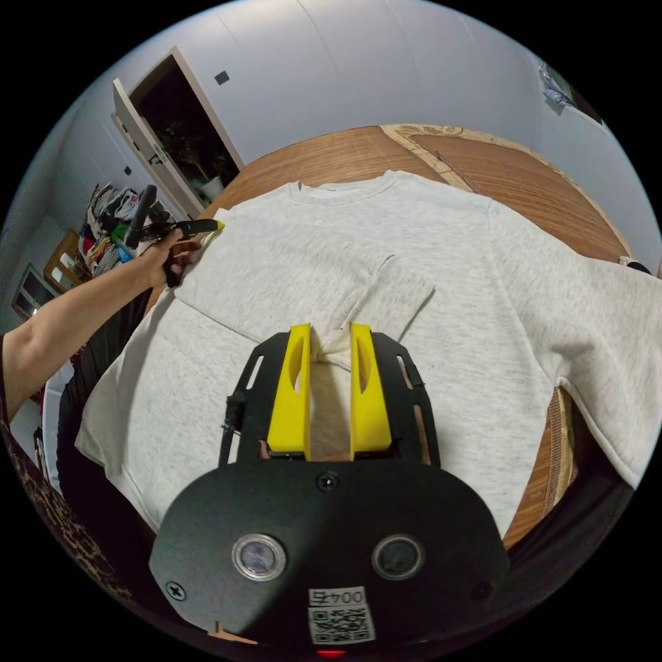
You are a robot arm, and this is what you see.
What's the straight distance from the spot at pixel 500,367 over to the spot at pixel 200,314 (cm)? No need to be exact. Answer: 43
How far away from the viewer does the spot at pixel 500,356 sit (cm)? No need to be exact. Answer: 14
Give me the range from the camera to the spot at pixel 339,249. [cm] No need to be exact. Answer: 24
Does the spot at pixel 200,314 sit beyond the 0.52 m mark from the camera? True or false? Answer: False.
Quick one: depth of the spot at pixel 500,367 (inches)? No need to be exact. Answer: 5
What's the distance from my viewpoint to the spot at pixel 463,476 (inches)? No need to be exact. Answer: 4
